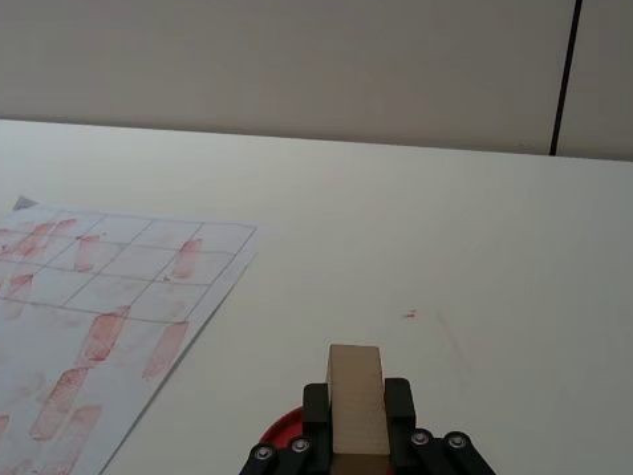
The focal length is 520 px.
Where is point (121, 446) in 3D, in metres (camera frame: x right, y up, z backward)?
(-0.082, -0.088, -0.218)

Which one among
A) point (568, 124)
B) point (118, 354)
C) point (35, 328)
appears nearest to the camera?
point (118, 354)

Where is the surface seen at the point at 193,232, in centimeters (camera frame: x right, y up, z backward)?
(-8.1, 0.3, -35.2)

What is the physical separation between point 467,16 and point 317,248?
198 mm

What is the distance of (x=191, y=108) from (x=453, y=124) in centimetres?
23.9

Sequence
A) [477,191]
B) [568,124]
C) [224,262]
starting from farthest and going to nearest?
[568,124]
[477,191]
[224,262]

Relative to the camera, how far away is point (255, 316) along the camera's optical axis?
27.9 cm

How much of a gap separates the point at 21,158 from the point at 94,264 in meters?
0.216

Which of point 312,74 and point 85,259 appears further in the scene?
point 312,74

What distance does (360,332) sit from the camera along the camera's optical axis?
0.262 meters

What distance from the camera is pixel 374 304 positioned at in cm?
27.8

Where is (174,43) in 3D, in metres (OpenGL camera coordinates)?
(-0.121, 0.167, -0.462)

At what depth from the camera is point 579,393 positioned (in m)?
0.218

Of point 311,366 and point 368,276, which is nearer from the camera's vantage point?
point 311,366

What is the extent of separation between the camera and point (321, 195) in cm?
37.5

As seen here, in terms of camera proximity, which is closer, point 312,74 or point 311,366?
point 311,366

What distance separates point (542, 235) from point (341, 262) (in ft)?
0.401

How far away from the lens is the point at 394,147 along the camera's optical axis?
1.397 ft

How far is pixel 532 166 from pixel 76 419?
1.079 ft

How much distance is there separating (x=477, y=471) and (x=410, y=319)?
0.136 m

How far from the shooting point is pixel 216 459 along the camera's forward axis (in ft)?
0.684

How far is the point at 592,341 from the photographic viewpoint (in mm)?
240

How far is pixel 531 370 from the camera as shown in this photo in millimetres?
230
